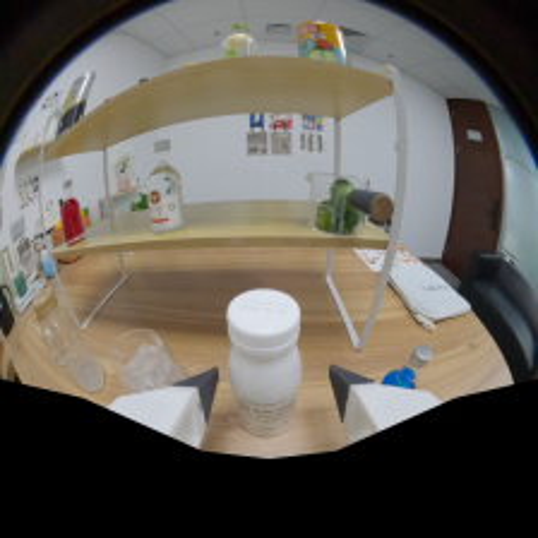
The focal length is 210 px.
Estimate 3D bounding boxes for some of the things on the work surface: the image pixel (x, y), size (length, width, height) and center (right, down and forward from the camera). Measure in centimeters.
white plastic bottle: [265, 368]; [4.2, 4.2, 15.1]; [-0.1, 9.0, 13.6] cm

